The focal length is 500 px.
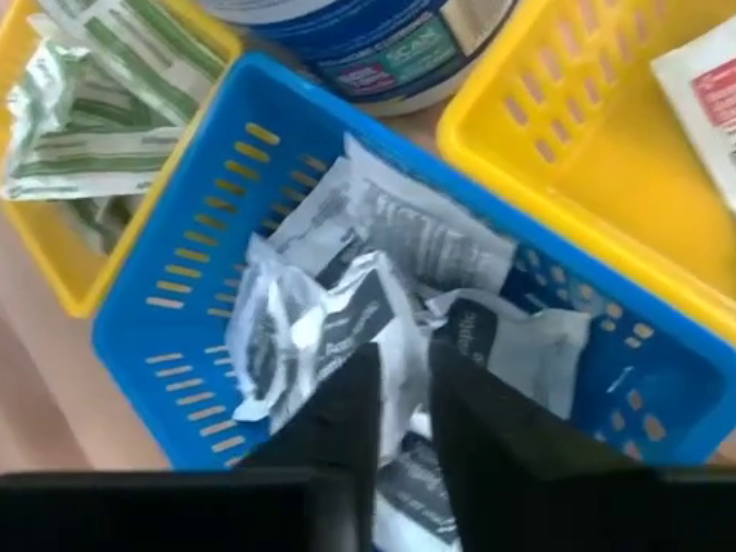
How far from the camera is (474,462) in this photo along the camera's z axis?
0.239ft

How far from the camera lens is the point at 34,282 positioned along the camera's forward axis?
0.954 feet

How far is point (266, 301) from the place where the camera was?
0.170 metres

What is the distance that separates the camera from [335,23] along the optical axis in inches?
5.11

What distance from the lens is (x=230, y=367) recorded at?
18.9cm

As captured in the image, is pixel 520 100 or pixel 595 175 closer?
pixel 520 100

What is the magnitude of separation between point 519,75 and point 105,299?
0.483 feet

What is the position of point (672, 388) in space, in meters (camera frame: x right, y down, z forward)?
(0.065, 0.024, 0.105)

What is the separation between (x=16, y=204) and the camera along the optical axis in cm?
20.5

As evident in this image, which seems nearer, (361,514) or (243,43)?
(361,514)

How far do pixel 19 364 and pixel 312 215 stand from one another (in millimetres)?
224

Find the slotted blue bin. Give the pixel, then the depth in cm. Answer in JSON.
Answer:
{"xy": [193, 284], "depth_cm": 18.3}

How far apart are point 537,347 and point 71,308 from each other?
0.521 ft

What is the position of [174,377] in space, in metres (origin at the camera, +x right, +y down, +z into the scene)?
(-0.067, 0.035, 0.170)

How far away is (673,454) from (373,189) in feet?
0.308

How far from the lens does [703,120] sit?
137 millimetres

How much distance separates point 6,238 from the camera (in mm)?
312

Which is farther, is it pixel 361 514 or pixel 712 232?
pixel 712 232
